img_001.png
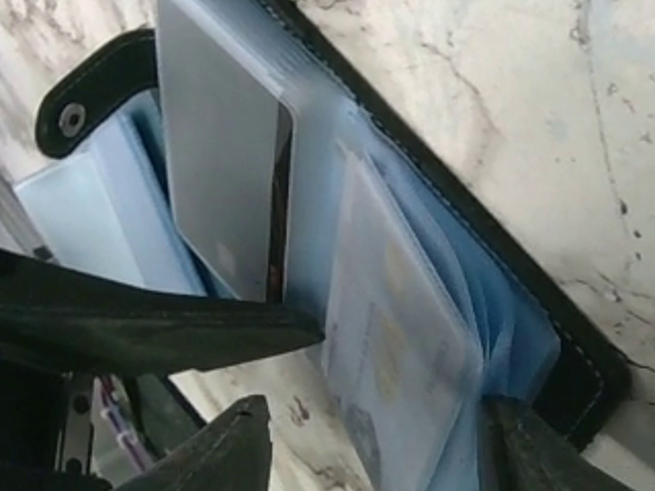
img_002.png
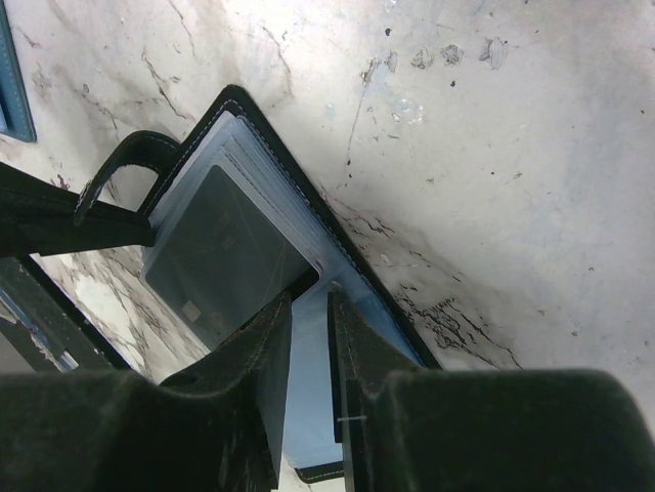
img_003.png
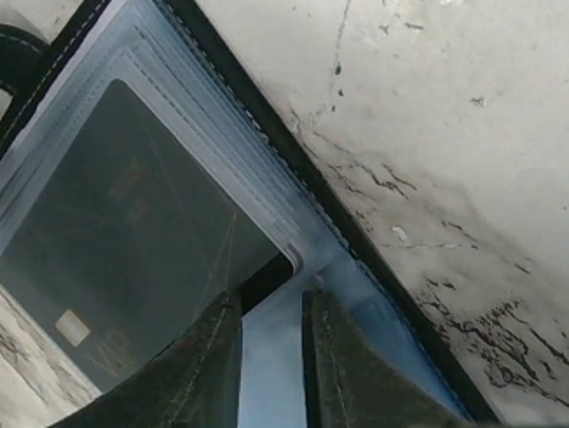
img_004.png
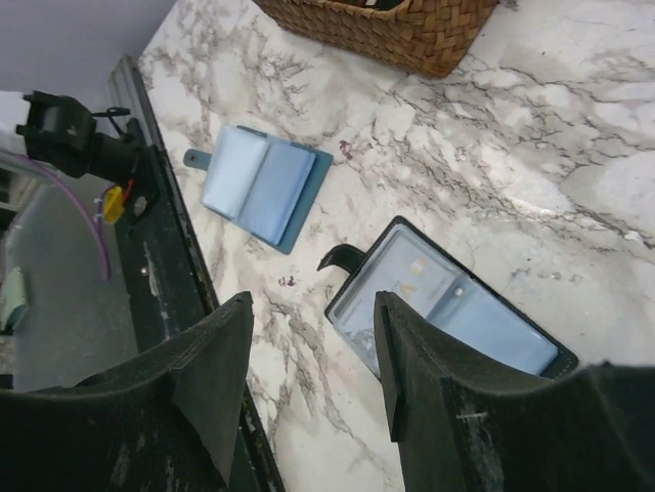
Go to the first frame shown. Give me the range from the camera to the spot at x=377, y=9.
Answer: 6.2 inches
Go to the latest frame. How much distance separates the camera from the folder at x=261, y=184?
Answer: 16.2 inches
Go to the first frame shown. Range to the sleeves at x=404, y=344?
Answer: 6.8 inches
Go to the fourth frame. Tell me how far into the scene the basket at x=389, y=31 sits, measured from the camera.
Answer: 11.6 inches
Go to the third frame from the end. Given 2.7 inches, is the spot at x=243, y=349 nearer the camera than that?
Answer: no
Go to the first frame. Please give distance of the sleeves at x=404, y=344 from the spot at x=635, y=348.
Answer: 2.2 inches
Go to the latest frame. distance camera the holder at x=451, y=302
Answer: 10.8 inches
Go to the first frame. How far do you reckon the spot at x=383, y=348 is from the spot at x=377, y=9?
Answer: 2.9 inches
